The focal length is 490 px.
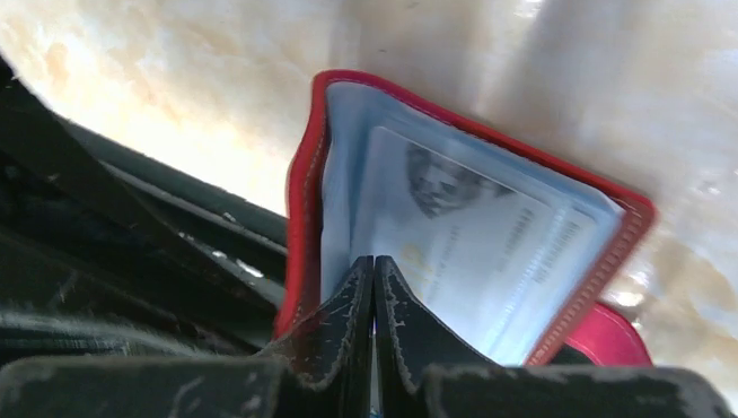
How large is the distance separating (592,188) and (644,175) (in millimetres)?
13

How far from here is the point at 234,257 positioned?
23.1 cm

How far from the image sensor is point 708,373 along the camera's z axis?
0.14 meters

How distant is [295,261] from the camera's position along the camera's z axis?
0.17 m

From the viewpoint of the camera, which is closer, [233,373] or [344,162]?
[233,373]

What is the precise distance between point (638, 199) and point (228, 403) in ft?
0.40

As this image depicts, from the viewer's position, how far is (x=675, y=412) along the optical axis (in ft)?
0.10

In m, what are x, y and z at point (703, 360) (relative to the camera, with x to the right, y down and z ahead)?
(0.099, 0.045, 0.140)

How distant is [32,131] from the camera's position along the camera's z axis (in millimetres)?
94

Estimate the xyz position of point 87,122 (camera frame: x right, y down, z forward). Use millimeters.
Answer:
(-131, -40, 229)

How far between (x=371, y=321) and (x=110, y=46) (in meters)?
0.16

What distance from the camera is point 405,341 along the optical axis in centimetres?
8.3

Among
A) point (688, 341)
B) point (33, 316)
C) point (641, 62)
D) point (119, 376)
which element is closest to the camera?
point (119, 376)

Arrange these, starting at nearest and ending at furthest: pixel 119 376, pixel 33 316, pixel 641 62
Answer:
pixel 119 376, pixel 33 316, pixel 641 62

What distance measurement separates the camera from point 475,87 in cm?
12.9

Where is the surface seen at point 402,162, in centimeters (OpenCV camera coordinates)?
(1.0, -1.4, 14.7)

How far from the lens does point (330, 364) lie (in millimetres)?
71

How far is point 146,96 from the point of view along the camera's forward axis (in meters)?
0.20

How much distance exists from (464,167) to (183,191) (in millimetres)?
141

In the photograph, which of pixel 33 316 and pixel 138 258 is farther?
pixel 138 258

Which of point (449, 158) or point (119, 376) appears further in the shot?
point (449, 158)

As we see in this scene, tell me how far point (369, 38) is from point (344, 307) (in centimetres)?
7.7

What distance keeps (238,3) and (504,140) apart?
0.09 meters
